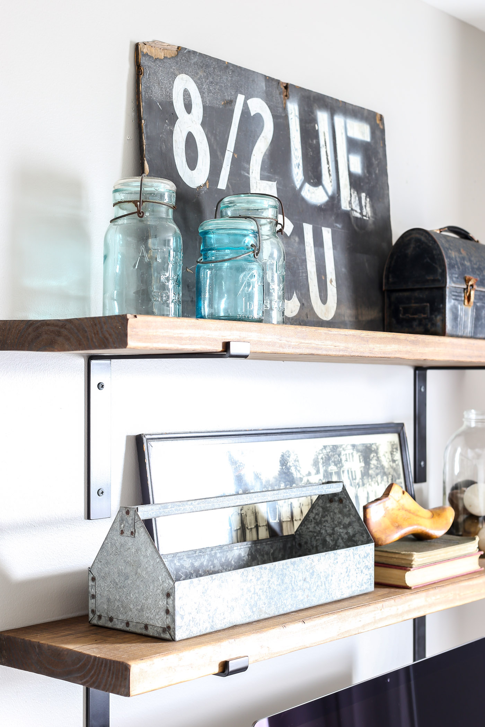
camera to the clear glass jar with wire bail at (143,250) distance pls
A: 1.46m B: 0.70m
A
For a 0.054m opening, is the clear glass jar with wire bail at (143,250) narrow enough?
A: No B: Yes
A
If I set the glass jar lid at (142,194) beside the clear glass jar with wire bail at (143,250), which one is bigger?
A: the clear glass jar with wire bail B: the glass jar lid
A
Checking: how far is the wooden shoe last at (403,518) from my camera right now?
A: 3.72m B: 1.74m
B
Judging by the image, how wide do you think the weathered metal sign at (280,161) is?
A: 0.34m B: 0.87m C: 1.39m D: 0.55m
D
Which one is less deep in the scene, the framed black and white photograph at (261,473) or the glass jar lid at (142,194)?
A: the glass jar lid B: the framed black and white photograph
A
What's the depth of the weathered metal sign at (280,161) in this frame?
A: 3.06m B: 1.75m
B
